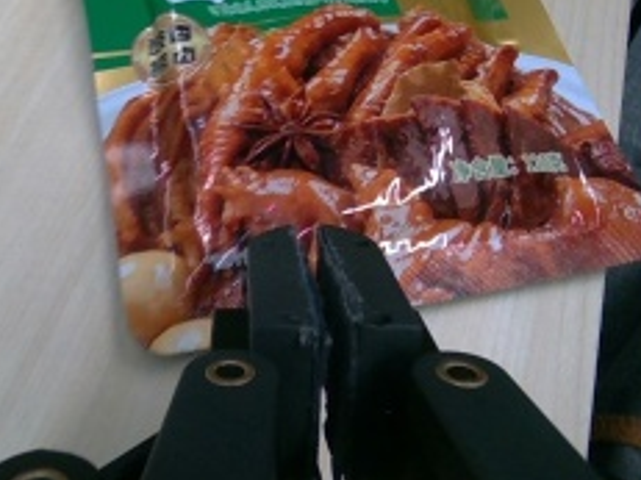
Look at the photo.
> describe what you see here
A black two-jaw gripper is in front of a shiny food packet with braised meat printed on it, lying on a pale wood-look surface.
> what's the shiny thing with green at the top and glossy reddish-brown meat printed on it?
a food packet
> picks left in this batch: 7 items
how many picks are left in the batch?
There are 7 items left to pick.
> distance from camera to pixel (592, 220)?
Pixel (592, 220) lies at roughly 7.6 in from the camera.
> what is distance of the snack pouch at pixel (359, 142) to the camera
Looking through the camera, the snack pouch at pixel (359, 142) is about 7.1 in away.
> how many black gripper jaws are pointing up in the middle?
two
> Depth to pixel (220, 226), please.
Relative to the camera, pixel (220, 226) sits at a depth of 6.5 in.
